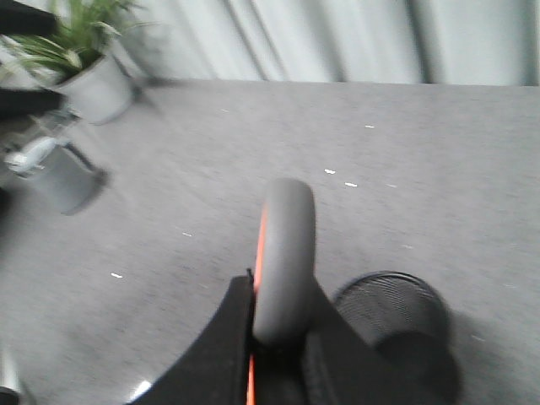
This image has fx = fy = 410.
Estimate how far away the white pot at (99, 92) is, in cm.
99.1
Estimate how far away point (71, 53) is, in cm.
92.9
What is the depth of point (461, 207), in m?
0.441
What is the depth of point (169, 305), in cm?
52.4
